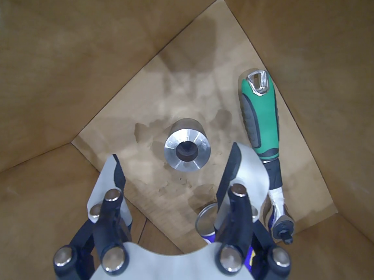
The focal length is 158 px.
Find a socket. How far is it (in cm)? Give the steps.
Location: (187, 148)
Endpoints: (164, 146), (209, 143)
Size in pixels = √((209 - 164)² + (146 - 143)²) = 45 px
True size ≈ 3.7 cm
Depth = focal length · true size / size in pixels = 158 · 3.7 / 45 = 13.0 cm
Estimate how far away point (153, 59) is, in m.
0.150
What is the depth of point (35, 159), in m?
0.144
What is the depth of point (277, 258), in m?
0.068
